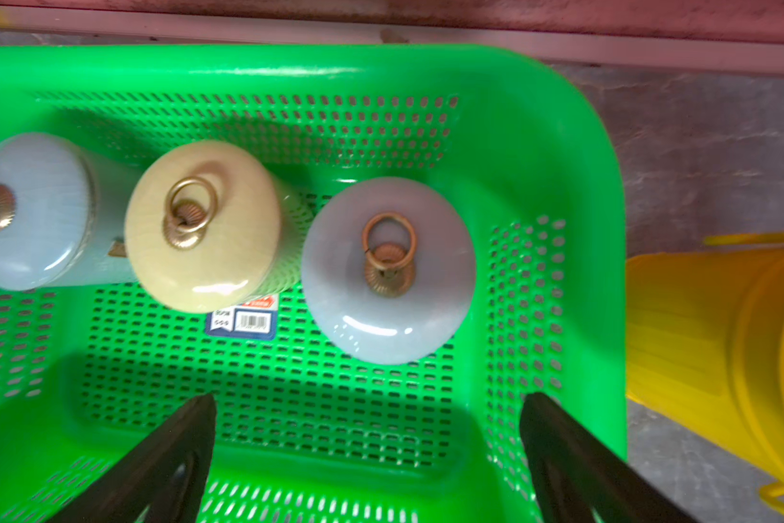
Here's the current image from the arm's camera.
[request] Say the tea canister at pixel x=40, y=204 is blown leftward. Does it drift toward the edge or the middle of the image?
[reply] the edge
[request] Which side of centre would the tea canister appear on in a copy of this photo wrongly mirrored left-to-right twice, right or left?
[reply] left
